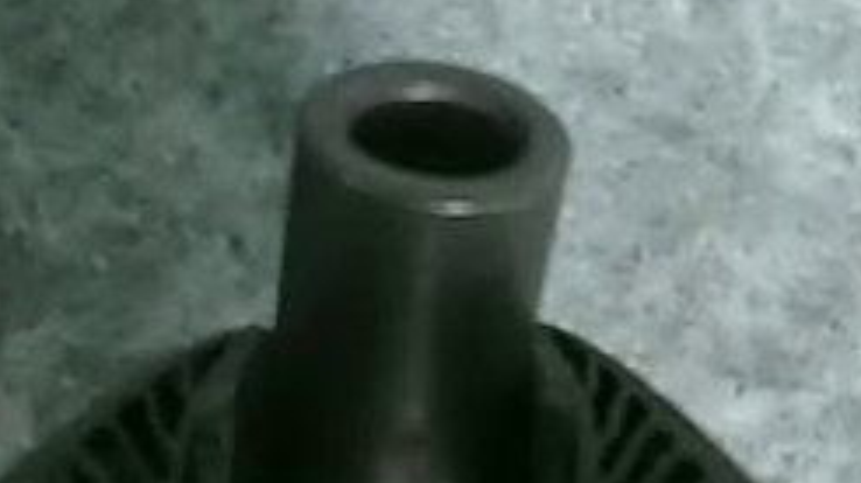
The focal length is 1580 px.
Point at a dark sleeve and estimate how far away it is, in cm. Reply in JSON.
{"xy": [411, 281], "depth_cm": 10.7}
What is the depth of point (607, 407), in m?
0.117
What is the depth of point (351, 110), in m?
0.114
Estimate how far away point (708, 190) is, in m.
0.161
